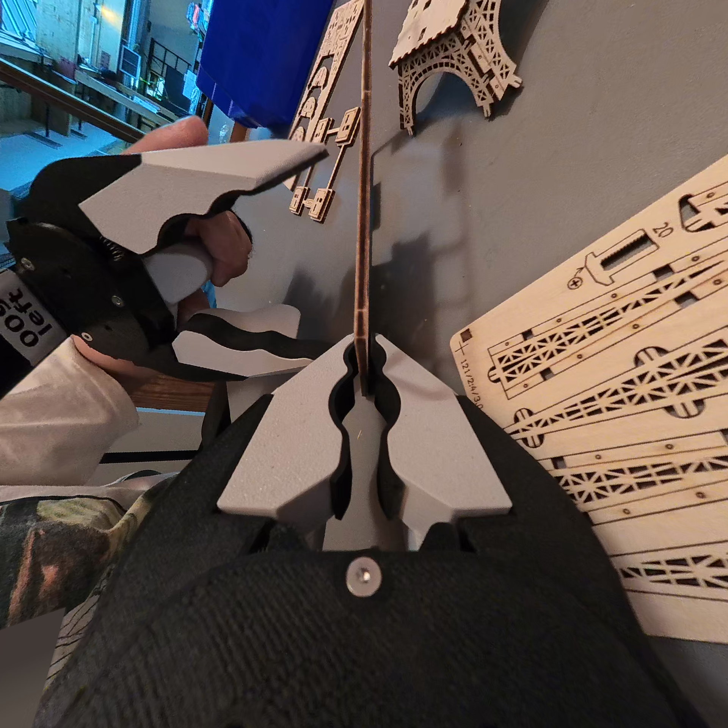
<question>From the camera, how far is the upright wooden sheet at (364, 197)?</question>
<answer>It's 11.1cm away.</answer>
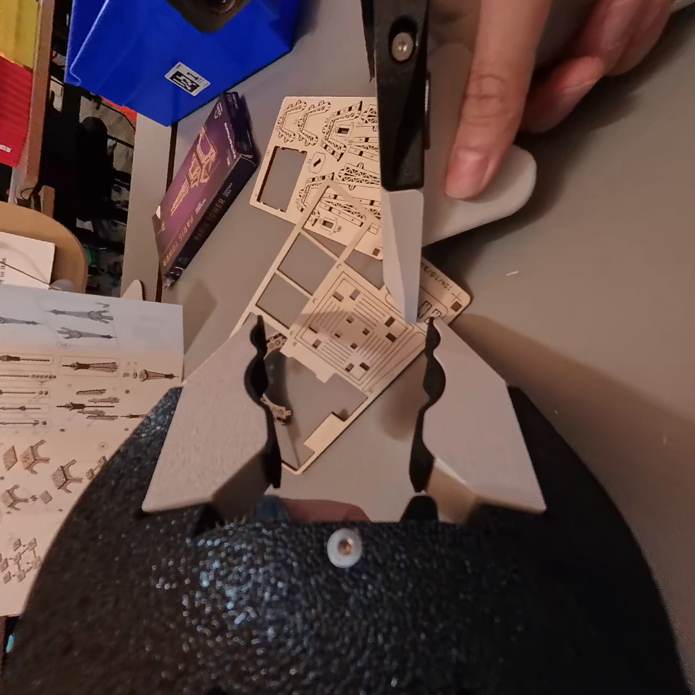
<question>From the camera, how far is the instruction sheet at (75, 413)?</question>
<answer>It's 29.7cm away.</answer>
